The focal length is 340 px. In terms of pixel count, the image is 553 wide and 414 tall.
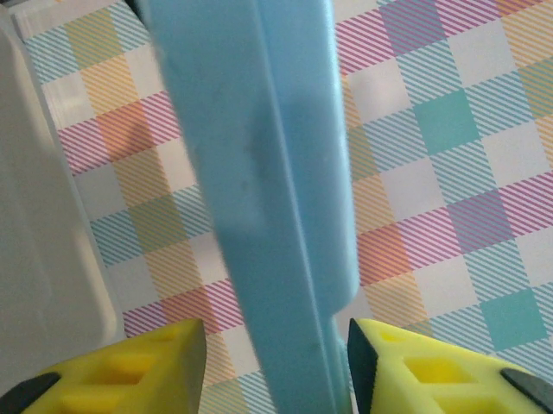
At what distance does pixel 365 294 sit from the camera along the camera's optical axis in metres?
0.583

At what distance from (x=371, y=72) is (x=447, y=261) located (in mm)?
345

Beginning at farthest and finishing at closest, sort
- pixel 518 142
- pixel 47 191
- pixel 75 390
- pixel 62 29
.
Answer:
pixel 62 29
pixel 518 142
pixel 47 191
pixel 75 390

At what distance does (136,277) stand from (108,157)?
0.727 feet

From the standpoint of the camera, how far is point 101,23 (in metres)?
0.596

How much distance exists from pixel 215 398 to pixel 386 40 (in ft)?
2.267

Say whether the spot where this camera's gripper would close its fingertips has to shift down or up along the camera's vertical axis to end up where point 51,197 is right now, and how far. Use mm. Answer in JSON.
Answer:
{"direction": "up", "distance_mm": 46}

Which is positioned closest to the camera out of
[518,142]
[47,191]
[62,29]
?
[47,191]

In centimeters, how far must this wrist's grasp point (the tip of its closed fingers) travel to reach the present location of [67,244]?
29.9

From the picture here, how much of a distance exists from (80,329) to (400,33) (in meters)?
0.616

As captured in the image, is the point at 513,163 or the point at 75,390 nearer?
the point at 75,390

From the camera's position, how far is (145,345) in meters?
0.075

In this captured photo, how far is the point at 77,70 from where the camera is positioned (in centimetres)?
60.3

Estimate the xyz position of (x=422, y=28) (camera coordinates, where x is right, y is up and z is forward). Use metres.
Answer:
(0.248, 0.299, 0.557)

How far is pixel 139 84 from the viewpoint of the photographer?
0.597m

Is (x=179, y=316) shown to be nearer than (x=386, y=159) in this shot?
No

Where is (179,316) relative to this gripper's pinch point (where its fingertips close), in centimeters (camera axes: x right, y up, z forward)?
(-16.9, -15.9, 51.5)

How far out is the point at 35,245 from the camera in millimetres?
320

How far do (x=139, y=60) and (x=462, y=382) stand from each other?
0.664m

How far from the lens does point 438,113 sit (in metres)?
0.562

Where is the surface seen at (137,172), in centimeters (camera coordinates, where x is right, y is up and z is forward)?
(-24.0, 6.4, 60.3)

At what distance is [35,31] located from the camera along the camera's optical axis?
1.982 ft

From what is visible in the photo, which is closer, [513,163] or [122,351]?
[122,351]

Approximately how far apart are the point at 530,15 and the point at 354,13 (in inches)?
11.08

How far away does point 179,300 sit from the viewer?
607 mm

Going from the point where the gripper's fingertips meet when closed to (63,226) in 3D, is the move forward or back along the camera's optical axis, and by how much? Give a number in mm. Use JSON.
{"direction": "forward", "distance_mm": 225}

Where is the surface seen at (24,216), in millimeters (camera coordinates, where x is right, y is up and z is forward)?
(-236, -8, 320)
